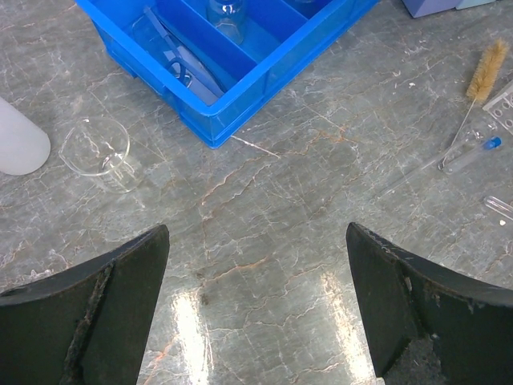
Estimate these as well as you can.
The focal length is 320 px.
depth at the brush @ (486, 71) - 15.9 in
depth at the blue plastic bin @ (248, 78) - 11.6 in
depth at the white squeeze bottle @ (24, 142) - 11.9 in
left or right the brush @ (486, 71) - right
